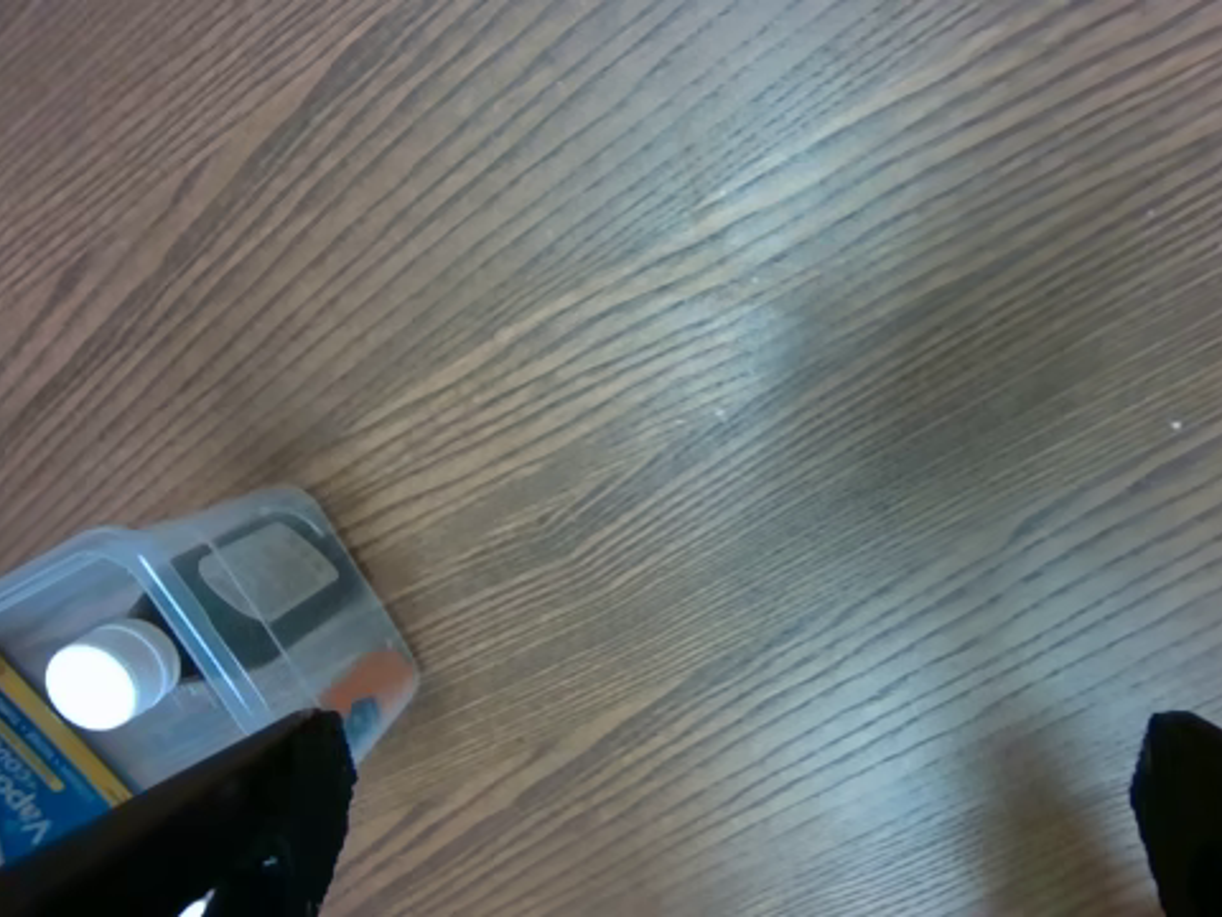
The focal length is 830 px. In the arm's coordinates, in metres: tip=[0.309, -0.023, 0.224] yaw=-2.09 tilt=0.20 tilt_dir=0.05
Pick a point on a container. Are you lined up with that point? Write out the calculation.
Container: pixel (238, 576)
Spot straight below the gripper: (801, 390)
Gap right in the image: about -0.199 m
Gap up in the image: about -0.062 m
Image right, in the arm's axes = (cos(yaw), sin(yaw)) = (cos(-2.09), sin(-2.09)) = (-0.496, -0.868)
Image up, in the arm's axes = (-sin(yaw), cos(yaw)) = (0.868, -0.496)
Move = gap right * image right + gap up * image up = -0.199 * (-0.496, -0.868) + (-0.062) * (0.868, -0.496) = (0.045, 0.203) m
Goal = tip + move = (0.309, -0.023) + (0.045, 0.203) = (0.354, 0.180) m
Distance to move = sqrt(0.045^2 + 0.203^2) = 0.208 m
Lined up (within 0.02 m)? 0.208 >= 0.02, so no
